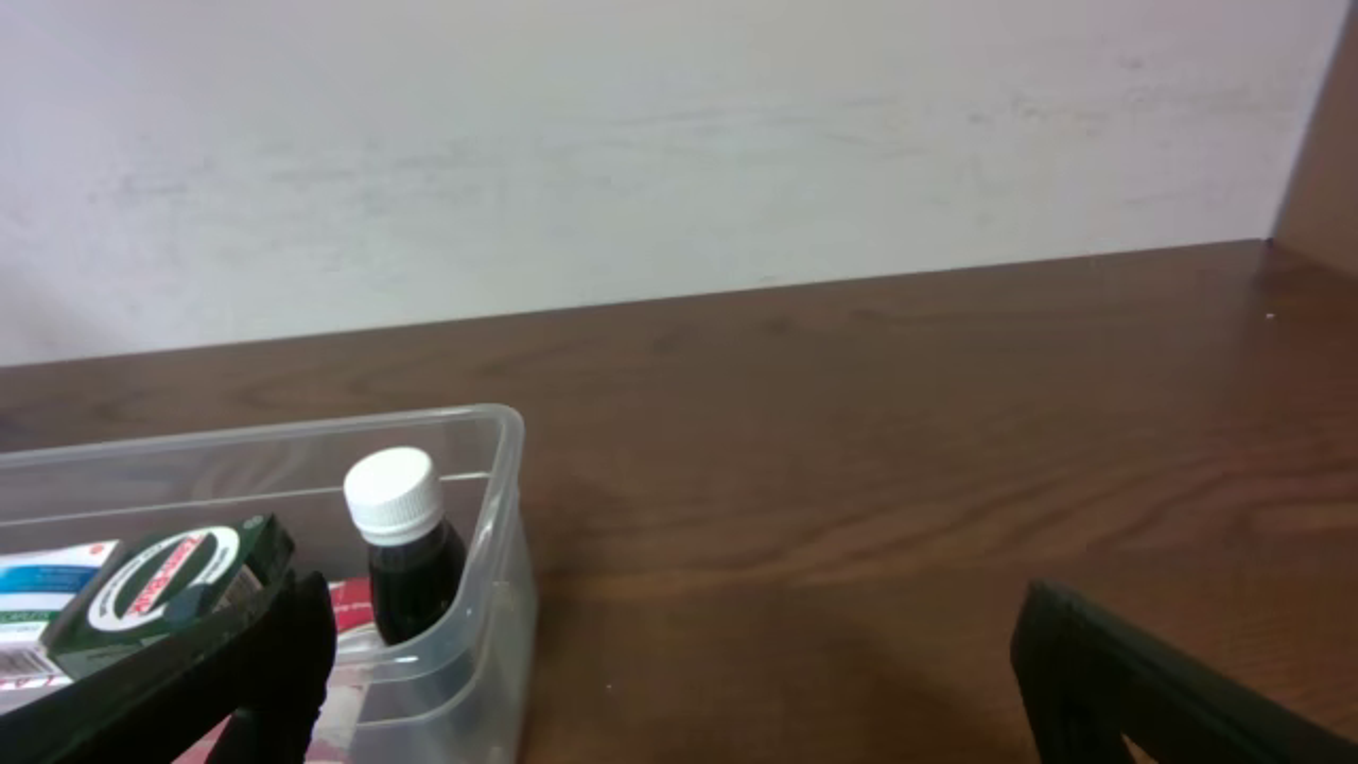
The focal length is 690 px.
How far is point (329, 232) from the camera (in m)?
0.579
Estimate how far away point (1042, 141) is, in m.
0.566
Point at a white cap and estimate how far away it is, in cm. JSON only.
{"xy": [393, 497], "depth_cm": 21.9}
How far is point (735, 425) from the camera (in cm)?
44.0
